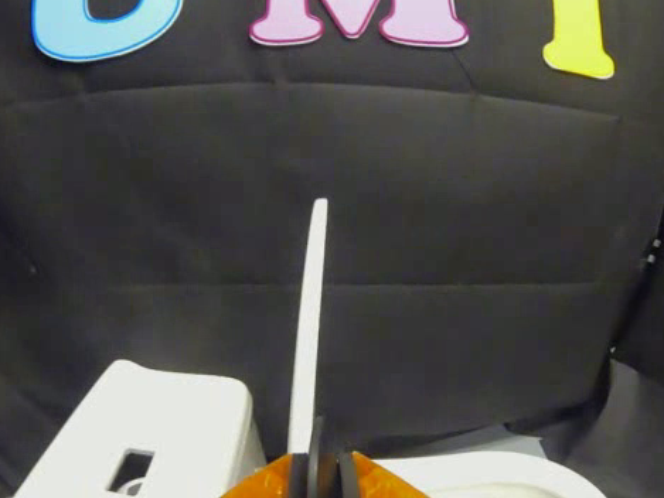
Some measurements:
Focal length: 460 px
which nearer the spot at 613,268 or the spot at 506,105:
spot at 506,105
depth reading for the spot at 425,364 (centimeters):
98
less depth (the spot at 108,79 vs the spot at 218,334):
spot at 108,79
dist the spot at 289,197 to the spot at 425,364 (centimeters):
52
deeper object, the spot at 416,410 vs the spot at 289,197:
spot at 416,410
